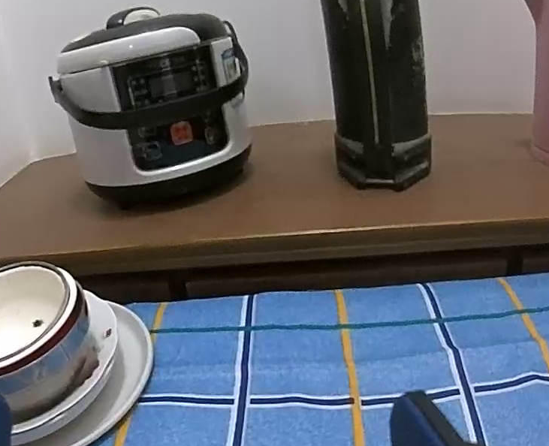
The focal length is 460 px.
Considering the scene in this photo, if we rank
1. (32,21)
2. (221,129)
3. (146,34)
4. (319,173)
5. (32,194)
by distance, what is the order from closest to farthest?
1. (146,34)
2. (221,129)
3. (319,173)
4. (32,194)
5. (32,21)

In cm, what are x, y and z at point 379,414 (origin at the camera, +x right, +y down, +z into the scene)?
(7.2, 12.2, 27.7)

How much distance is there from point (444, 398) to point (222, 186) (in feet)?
1.14

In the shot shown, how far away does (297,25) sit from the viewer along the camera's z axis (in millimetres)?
697

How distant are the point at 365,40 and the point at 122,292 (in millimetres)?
341

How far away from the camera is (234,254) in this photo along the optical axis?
41.9cm

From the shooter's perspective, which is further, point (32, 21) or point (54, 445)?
point (32, 21)

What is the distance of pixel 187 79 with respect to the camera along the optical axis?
1.446 ft

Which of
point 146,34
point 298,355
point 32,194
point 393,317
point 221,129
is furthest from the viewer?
point 32,194

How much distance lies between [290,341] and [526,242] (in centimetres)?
25.4

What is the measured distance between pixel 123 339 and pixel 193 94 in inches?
9.78

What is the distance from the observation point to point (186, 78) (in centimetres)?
44.0

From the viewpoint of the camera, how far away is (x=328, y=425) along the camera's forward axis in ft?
0.89

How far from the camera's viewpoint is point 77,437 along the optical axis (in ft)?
0.86

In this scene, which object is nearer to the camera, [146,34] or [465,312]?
[465,312]

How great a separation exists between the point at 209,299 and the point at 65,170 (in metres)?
0.43

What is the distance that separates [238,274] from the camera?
433 mm

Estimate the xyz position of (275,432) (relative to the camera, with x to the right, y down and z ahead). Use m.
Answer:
(0.004, 0.131, 0.269)

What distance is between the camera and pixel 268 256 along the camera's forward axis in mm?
418

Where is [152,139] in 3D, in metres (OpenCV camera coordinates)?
(-0.120, -0.086, 0.447)

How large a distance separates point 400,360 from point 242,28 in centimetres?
57.9

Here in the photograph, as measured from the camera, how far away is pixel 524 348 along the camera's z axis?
30.6 centimetres
